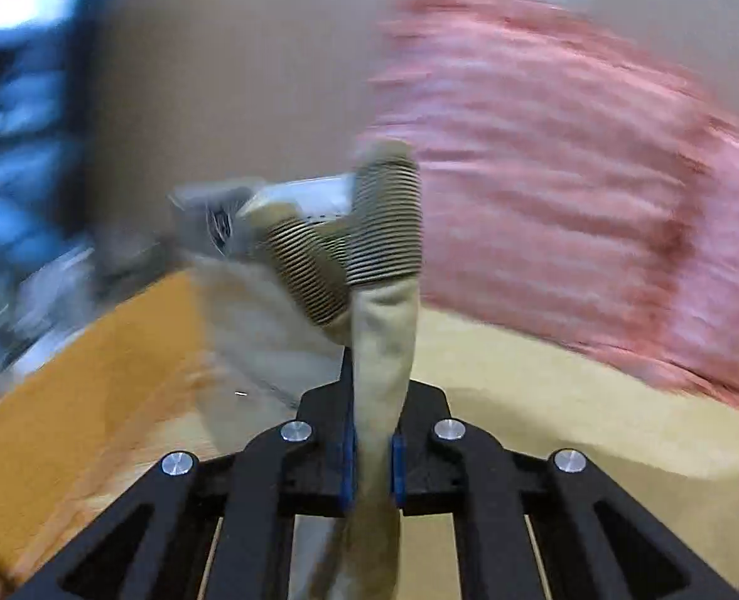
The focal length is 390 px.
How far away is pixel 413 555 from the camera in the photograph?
201 mm

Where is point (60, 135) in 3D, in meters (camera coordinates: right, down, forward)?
(-0.607, -0.297, 0.526)

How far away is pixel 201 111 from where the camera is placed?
0.58m

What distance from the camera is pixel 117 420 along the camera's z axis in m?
0.22

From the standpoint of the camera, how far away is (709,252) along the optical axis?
15.89 inches

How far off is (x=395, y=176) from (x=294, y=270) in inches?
1.46

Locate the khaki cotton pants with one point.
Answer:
(380, 351)

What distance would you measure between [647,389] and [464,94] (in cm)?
44.3

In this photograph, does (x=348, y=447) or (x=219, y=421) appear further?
(x=219, y=421)

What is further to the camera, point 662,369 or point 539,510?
point 662,369

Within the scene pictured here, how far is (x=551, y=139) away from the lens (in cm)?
40.8

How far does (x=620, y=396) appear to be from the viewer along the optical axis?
1.250ft

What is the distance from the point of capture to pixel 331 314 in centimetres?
11.2

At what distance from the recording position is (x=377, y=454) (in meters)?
0.09

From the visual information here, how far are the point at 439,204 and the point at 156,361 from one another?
0.35 m

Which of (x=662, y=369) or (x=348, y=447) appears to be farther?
(x=662, y=369)

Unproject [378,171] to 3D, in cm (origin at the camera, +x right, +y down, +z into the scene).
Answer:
(0.2, -3.3, 9.6)

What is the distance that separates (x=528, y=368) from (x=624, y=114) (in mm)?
350
